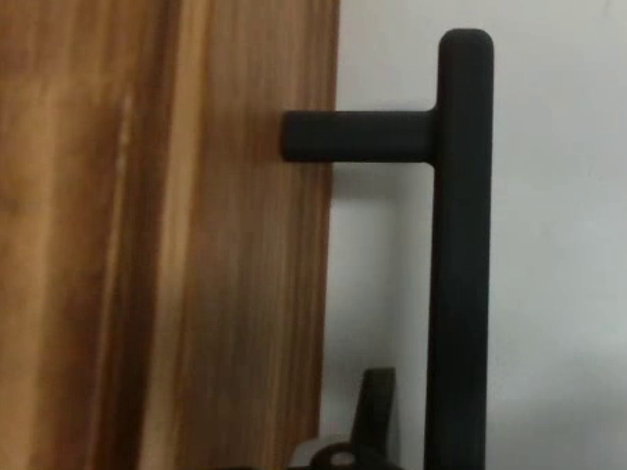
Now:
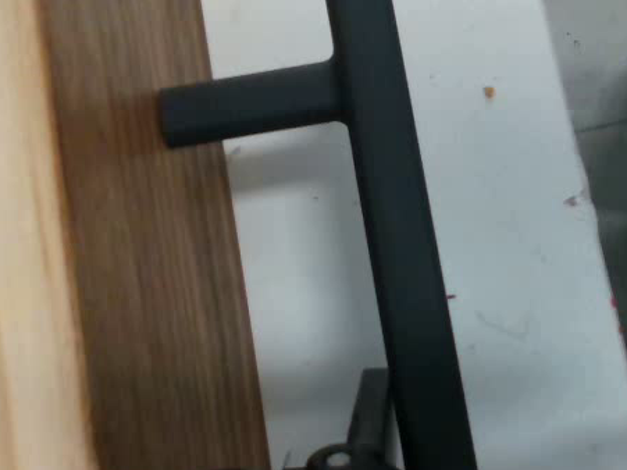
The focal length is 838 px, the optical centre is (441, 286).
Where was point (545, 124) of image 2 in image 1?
out of view
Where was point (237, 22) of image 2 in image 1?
out of view
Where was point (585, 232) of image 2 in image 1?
out of view
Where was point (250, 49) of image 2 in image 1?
out of view
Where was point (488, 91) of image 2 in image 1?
out of view
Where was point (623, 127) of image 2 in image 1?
out of view
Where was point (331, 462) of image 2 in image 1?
on the gripper
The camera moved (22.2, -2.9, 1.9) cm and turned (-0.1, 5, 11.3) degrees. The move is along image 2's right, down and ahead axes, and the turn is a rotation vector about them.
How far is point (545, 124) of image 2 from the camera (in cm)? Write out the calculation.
In image 1: out of view, so can't triangulate
Depth ~ 24.2 cm
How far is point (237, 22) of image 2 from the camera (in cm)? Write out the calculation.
In image 1: out of view, so can't triangulate
Depth ~ 25.1 cm
